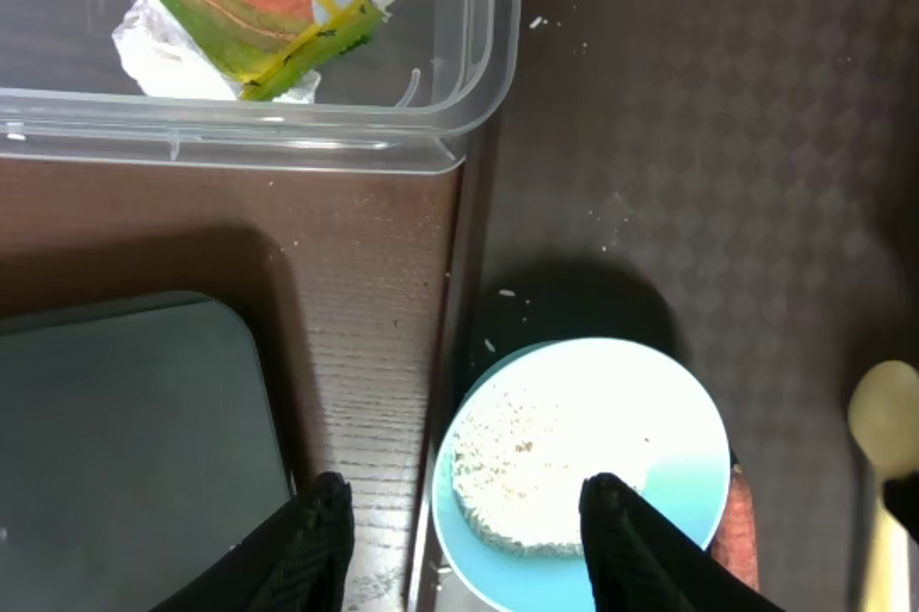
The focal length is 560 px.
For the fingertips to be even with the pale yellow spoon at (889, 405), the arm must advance fifteen centimetres.
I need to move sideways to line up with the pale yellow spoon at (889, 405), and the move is twenty-one centimetres right.
